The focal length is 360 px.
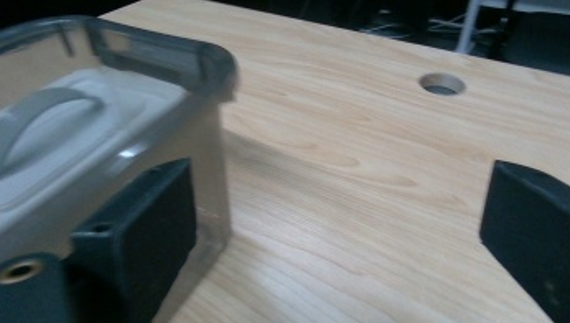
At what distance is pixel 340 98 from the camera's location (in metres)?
0.379

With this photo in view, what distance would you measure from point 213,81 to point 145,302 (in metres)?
0.130

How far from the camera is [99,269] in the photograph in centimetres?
6.3

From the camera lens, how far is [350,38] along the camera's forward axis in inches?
19.31

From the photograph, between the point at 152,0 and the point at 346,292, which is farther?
the point at 152,0

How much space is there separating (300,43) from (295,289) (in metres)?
0.357

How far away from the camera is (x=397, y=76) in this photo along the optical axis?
406 millimetres

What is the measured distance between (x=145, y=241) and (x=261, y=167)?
238mm

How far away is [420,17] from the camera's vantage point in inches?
68.07

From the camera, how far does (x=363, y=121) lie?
34.7cm

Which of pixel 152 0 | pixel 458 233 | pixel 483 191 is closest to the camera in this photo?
pixel 458 233

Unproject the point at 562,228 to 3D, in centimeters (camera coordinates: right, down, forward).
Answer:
(5.3, 1.3, 6.6)

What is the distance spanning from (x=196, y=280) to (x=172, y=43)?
14.6 centimetres

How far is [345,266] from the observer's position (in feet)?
0.760

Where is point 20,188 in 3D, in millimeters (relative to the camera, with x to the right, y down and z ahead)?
(-207, 21, 290)

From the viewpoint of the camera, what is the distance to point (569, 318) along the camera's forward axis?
0.212 feet

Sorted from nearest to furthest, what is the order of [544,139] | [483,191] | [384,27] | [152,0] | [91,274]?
1. [91,274]
2. [483,191]
3. [544,139]
4. [152,0]
5. [384,27]

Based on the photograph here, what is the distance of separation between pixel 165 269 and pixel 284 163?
0.767 feet

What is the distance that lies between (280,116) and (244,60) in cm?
13.4

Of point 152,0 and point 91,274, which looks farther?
point 152,0

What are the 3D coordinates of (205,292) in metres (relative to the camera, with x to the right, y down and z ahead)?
(-0.050, 0.082, 0.226)

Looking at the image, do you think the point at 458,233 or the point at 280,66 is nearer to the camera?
the point at 458,233

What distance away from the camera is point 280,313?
0.695 ft
